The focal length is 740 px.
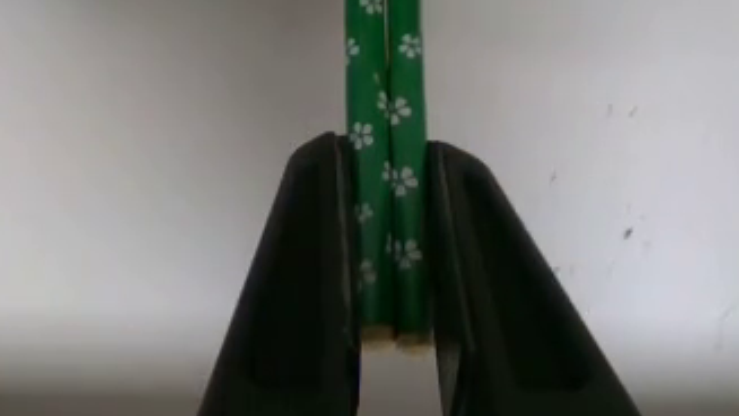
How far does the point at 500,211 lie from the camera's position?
0.106 metres

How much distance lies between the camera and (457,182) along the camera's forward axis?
0.367ft

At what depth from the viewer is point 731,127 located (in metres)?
0.224

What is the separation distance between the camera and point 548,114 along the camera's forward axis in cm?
21.7

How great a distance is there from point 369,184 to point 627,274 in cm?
14.4

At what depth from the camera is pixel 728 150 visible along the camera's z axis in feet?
0.740

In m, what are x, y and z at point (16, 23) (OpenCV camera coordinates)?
(-0.099, -0.051, 0.198)

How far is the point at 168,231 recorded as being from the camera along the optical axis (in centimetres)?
21.9

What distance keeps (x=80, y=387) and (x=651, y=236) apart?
0.610 ft

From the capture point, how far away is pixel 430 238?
0.366 ft

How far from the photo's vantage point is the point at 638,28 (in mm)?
215

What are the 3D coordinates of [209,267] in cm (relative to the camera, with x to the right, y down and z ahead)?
(-4.9, 1.8, 22.3)

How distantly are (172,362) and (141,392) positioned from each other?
15mm

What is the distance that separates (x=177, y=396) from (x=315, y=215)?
156 millimetres

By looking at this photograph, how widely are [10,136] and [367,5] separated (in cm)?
13.7

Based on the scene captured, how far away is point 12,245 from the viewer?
0.715ft

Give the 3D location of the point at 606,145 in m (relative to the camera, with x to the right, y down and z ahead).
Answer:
(0.070, -0.019, 0.221)

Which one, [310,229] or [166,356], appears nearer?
[310,229]

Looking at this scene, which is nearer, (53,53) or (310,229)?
(310,229)
